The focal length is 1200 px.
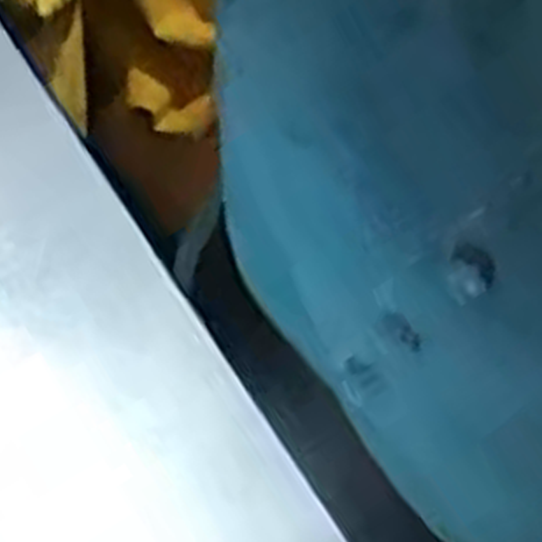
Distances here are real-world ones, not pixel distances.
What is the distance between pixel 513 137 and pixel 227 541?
0.144 meters

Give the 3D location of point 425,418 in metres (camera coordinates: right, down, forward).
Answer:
(0.039, 0.037, 0.305)

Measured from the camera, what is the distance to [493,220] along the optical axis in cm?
26.4

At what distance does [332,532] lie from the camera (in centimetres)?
33.6

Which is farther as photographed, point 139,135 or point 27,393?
point 139,135

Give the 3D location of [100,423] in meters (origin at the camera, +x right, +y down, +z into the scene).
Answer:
(-0.049, 0.044, 0.345)

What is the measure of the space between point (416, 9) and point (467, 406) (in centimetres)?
9.1

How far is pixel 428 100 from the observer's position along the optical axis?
0.272 m

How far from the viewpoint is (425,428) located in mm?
307

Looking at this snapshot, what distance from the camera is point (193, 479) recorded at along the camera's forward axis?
34.2 cm

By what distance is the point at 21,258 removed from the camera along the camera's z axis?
36.3cm

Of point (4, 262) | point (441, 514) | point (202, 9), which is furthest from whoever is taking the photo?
point (202, 9)

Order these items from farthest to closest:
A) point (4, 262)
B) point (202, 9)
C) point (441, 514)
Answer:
point (202, 9)
point (4, 262)
point (441, 514)

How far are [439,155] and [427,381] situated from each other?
57mm

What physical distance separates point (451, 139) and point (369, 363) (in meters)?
0.068

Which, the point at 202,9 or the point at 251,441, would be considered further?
the point at 202,9

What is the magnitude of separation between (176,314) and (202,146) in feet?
1.917

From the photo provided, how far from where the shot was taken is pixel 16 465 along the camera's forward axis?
0.339m

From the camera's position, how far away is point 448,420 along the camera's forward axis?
29.7 cm

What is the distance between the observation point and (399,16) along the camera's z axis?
0.897ft

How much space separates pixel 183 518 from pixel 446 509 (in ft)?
0.243

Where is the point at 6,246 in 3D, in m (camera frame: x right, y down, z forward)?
(-0.081, -0.008, 0.365)
